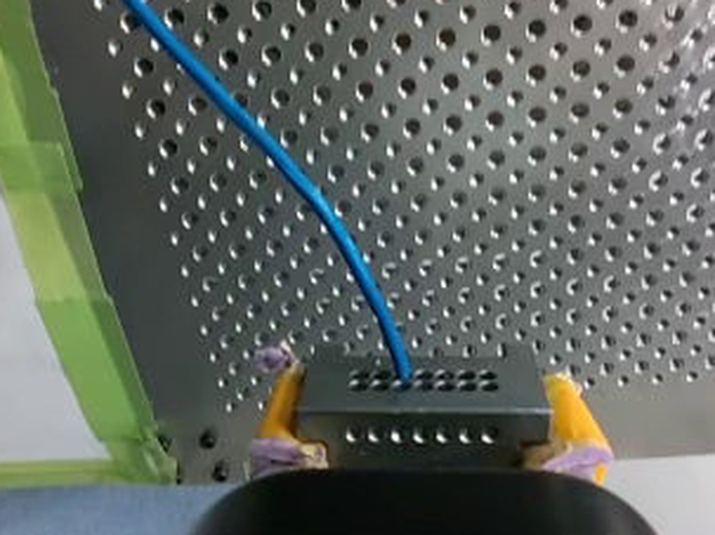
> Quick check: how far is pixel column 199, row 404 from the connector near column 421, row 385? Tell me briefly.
Best guess: 34.5 centimetres.
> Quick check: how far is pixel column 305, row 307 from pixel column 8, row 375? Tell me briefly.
Best guess: 19.2 centimetres.
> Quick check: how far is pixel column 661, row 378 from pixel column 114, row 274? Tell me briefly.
Best guess: 32.1 centimetres.
